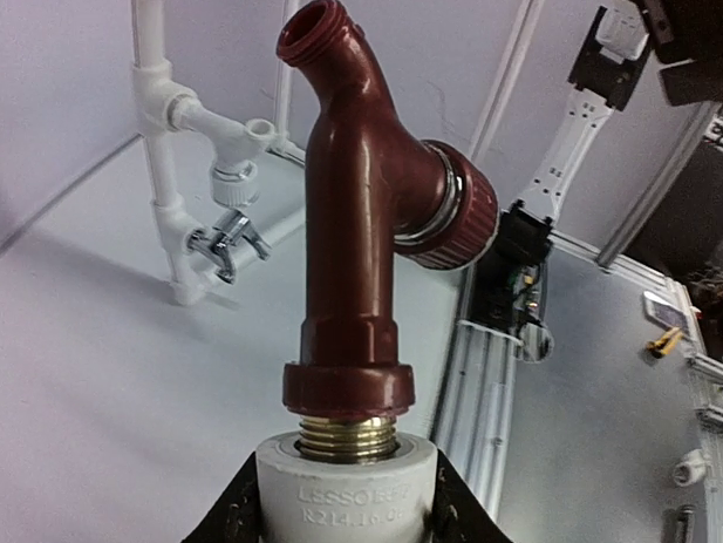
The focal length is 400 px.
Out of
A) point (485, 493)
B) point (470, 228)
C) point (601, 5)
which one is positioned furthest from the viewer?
point (601, 5)

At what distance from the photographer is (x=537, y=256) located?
52.8 cm

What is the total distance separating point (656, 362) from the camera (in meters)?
0.580

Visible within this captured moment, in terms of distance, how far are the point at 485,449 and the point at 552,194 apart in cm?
34.1

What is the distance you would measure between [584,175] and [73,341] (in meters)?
0.855

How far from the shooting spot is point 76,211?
22.13 inches

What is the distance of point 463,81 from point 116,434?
702 mm

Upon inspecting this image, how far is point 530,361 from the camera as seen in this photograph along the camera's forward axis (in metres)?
0.537

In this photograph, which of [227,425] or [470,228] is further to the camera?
[227,425]

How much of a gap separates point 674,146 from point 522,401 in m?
0.515

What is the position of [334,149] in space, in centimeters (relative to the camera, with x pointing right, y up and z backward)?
(-0.5, 2.4, -7.7)

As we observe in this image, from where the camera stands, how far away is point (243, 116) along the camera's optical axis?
30.10 inches

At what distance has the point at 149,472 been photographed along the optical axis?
0.346 metres

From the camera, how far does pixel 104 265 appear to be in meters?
0.506

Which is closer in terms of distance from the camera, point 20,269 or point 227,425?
point 227,425

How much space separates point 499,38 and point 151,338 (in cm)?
66.1

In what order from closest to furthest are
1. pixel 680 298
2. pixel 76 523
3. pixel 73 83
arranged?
pixel 76 523 < pixel 73 83 < pixel 680 298

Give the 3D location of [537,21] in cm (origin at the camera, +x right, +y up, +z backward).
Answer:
(26.9, 37.5, -48.2)

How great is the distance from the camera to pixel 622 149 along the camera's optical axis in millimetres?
579

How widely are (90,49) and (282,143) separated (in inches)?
16.95

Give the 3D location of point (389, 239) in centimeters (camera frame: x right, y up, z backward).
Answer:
(0.6, 0.6, -8.1)

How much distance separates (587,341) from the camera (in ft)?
1.914

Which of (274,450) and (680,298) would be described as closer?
(274,450)
